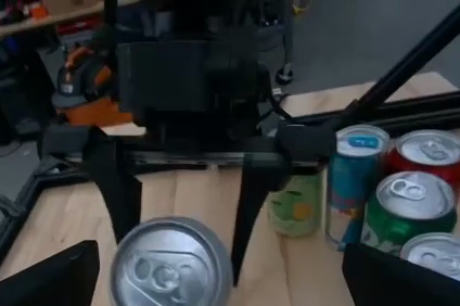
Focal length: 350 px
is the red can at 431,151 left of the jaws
No
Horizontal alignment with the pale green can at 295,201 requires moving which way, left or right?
That's right.
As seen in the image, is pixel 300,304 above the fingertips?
No.
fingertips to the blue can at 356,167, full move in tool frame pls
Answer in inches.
The hand-frame displacement from the fingertips to the blue can at 356,167 is 5.3 in right, 1.0 in down and 8.2 in forward.
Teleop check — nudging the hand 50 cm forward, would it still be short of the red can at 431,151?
No
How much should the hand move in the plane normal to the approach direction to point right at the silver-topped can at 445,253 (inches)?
Move the gripper 6.2 in right and 2.3 in down.
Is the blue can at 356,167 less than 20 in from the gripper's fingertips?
Yes
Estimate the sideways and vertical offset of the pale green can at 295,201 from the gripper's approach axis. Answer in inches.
The alignment correction needed for the pale green can at 295,201 in the gripper's frame is 3.9 in right and 3.0 in down.
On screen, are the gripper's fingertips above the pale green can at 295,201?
No.
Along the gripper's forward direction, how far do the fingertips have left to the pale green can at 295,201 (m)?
Approx. 0.256 m.
